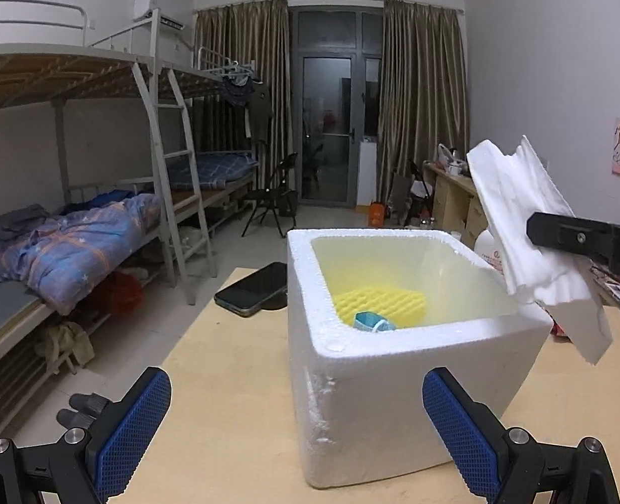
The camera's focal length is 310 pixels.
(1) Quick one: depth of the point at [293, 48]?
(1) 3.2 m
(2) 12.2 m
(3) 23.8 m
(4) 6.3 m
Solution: 1
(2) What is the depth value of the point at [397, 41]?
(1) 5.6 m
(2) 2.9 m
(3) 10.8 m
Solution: 2
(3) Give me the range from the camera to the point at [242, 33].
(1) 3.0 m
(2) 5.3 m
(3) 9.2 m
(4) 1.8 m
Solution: 1
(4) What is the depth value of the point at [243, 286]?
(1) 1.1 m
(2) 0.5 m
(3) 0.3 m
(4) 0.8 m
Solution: 2
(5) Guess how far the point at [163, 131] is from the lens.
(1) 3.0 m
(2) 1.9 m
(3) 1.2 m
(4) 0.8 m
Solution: 1
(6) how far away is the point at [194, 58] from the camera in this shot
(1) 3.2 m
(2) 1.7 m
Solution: 1
